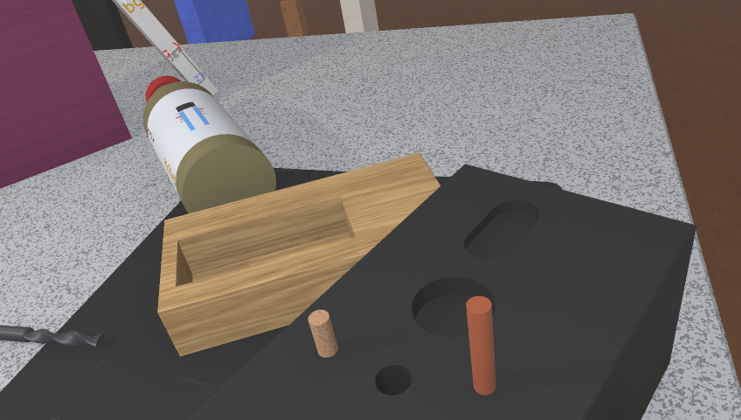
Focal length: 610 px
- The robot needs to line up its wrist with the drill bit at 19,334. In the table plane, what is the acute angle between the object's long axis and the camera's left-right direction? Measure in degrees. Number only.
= 13
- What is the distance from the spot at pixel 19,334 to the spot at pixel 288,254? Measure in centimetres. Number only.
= 12.9
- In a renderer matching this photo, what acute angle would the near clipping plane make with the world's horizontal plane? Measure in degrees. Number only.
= 55
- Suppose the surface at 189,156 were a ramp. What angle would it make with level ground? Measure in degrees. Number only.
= 32
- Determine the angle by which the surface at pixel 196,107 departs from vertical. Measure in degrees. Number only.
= 79
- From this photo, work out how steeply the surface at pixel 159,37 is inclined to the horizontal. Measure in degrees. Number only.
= 90
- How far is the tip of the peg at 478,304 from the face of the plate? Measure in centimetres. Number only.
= 2.8
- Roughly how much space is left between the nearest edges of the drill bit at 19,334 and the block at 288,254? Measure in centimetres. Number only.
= 3.4
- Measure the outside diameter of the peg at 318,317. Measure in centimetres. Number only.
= 0.6
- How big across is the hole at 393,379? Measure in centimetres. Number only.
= 1.0
